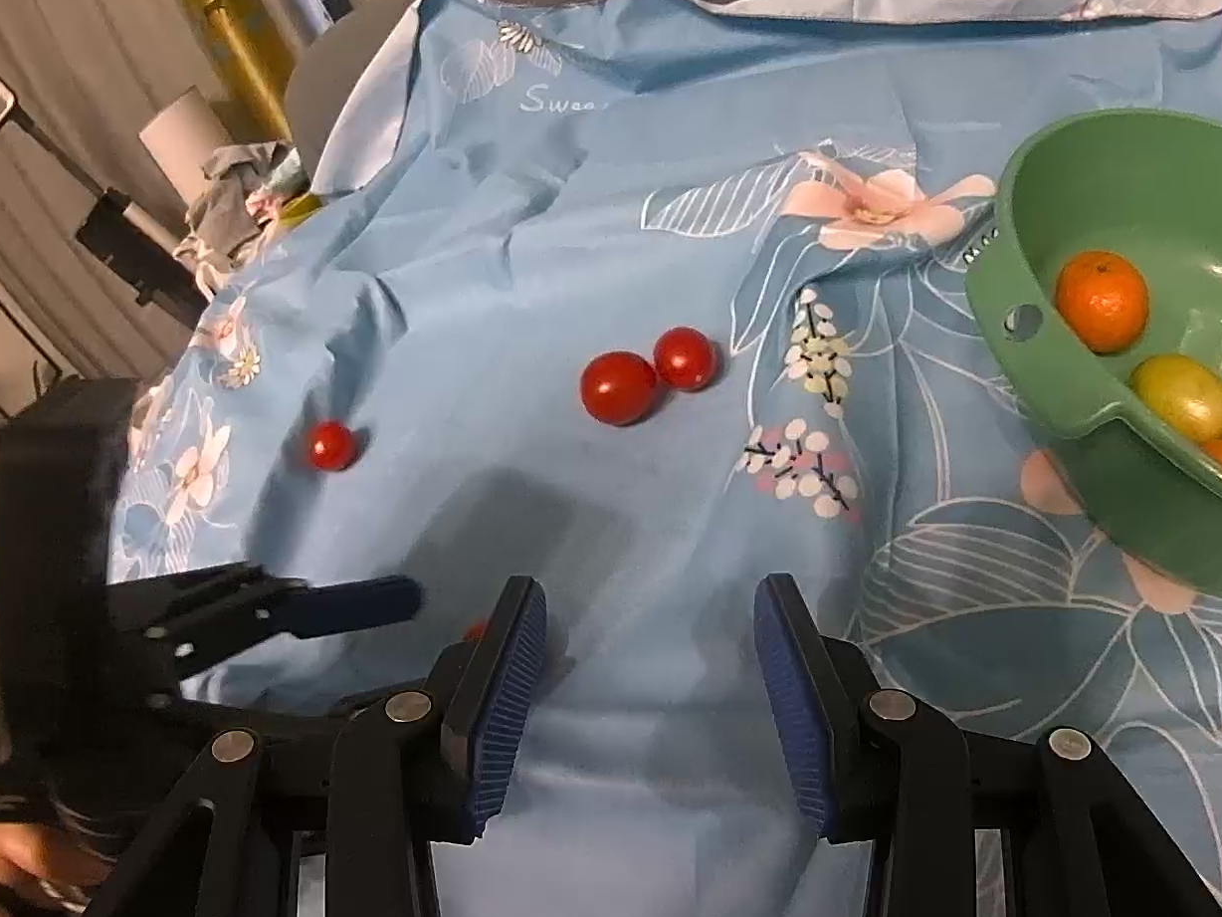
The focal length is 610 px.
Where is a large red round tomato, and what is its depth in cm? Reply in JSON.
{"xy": [616, 381], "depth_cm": 24.6}
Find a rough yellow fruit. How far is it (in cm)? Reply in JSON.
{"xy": [1174, 385], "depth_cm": 15.1}
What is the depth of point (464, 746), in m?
0.07
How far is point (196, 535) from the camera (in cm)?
31.8
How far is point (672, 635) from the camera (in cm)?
18.7
